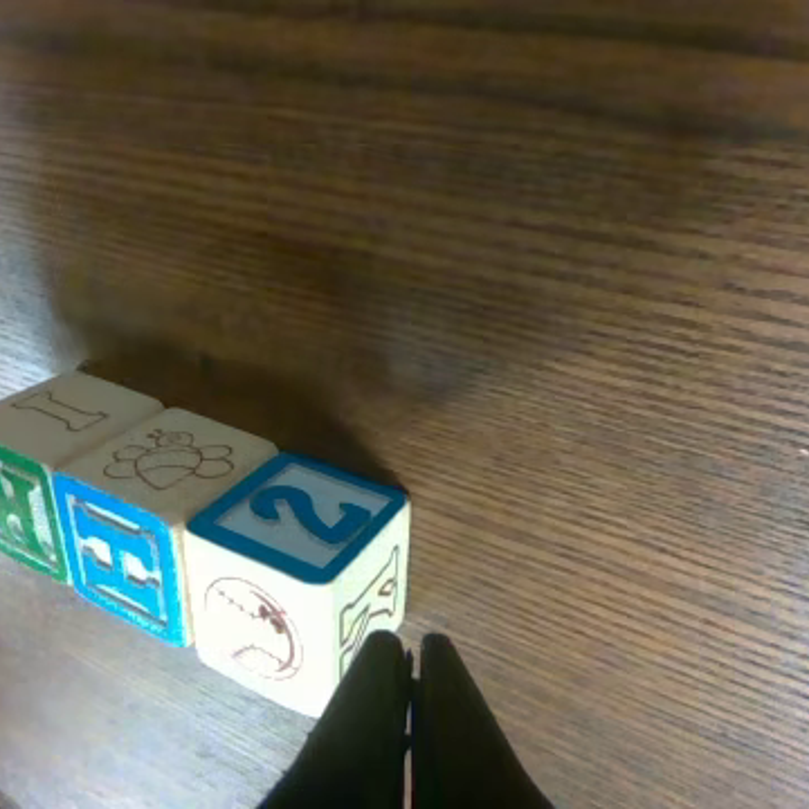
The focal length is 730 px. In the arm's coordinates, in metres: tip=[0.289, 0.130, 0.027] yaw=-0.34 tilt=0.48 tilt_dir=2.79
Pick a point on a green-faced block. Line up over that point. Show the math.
Green-faced block: pixel (30, 434)
Spot straight below the gripper: (507, 525)
Gap right in the image ~ -0.088 m
Gap up in the image ~ 0.007 m
Image right, in the arm's axes = (cos(yaw), sin(yaw)) = (cos(-0.34), sin(-0.34)) = (0.943, -0.333)
Image up, in the arm's axes = (-sin(yaw), cos(yaw)) = (0.333, 0.943)
Move = gap right * image right + gap up * image up = -0.088 * (0.943, -0.333) + 0.007 * (0.333, 0.943) = (-0.081, 0.036) m
Goal = tip + move = (0.289, 0.130) + (-0.081, 0.036) = (0.208, 0.166) m
Length of the move = sqrt((-0.081)**2 + 0.036**2) = 0.089 m
Lined up before moving (within 0.02 m)? 0.089 >= 0.02, so no
